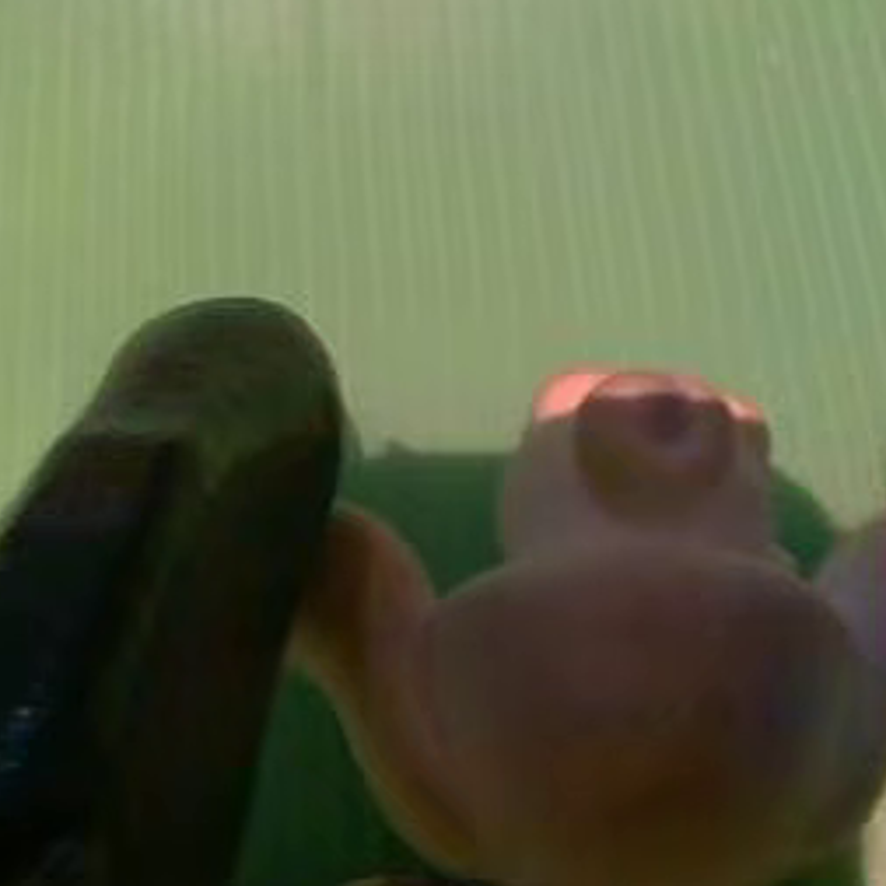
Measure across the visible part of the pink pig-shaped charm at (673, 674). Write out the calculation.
True size ≈ 4.0 cm
Edge pixels: (352, 514), (885, 780)
Size in the image = √((885 - 352)² + (780 - 514)²) = 596 px
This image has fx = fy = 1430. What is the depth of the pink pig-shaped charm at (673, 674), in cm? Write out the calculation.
Depth = focal length × true size / size in the image = 1430 × 4.0 / 596 = 9.6 cm
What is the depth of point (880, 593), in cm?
10.0
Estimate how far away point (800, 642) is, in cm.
9.3
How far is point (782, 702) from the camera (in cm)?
9.1
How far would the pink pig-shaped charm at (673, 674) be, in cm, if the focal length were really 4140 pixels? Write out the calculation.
Depth = focal length × true size / size in the image = 4140 × 4.0 / 596 = 27.8 cm
